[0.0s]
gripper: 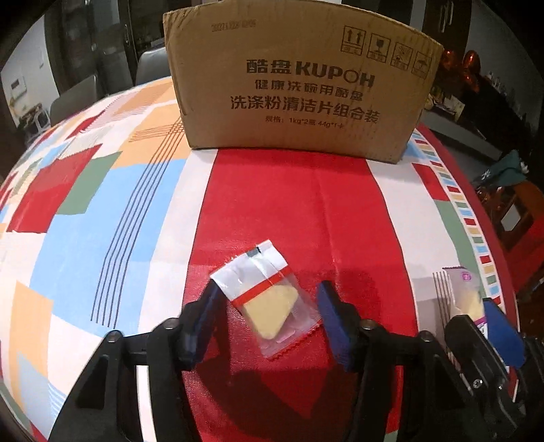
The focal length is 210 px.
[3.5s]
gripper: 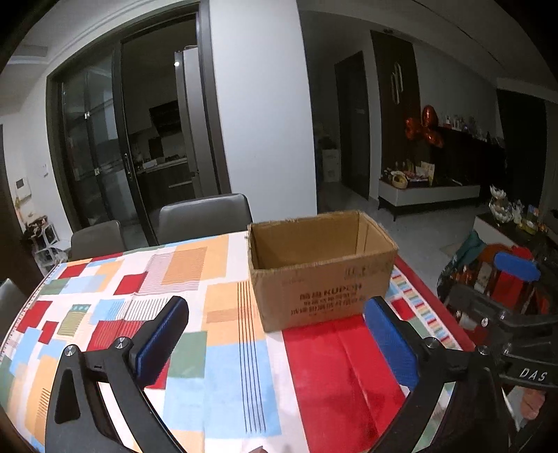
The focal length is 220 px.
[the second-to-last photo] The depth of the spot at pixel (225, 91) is 14 cm.
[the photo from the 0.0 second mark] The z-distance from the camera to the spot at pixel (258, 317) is 11 cm.
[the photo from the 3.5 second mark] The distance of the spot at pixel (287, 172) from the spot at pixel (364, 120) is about 182 cm.
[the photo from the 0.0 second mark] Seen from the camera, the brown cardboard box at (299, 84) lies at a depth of 14 cm.
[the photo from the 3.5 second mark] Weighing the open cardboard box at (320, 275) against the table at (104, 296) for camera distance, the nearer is the open cardboard box.
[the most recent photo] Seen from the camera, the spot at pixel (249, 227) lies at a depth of 40 cm.
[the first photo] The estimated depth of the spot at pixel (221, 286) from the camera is 11 cm.
